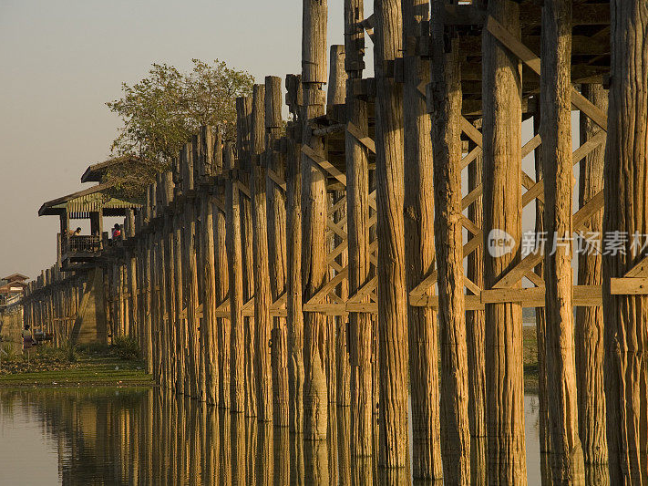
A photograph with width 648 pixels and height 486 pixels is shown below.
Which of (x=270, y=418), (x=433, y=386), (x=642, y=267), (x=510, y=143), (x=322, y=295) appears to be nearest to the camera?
(x=642, y=267)

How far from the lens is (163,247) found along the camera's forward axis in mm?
54440

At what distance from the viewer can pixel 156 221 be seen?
185 ft

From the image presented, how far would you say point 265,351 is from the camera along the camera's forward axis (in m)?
34.1

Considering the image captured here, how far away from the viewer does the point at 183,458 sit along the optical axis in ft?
96.8

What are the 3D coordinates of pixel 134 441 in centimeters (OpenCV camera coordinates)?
(-288, 302, 3325)

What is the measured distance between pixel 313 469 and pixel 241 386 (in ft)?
41.8

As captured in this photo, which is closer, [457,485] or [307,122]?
[457,485]

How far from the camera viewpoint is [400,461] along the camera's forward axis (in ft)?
74.0

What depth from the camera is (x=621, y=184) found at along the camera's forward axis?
1279cm

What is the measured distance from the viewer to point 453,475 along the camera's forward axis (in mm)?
19218

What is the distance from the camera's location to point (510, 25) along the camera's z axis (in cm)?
1762

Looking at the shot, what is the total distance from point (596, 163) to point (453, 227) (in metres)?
5.67

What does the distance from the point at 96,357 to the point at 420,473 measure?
4892 centimetres

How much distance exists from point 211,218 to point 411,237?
71.6ft

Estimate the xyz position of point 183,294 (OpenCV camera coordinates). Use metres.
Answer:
(-3.28, 1.22, 51.16)

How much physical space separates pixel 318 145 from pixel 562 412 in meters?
13.6

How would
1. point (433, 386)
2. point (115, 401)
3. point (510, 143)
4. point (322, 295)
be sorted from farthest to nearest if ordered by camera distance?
point (115, 401), point (322, 295), point (433, 386), point (510, 143)

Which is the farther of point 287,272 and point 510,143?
point 287,272

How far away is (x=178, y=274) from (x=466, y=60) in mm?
27816

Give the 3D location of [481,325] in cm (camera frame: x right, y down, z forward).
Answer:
(203, 107, 2812)

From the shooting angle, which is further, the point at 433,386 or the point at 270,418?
the point at 270,418

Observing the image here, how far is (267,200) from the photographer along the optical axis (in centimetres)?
3322
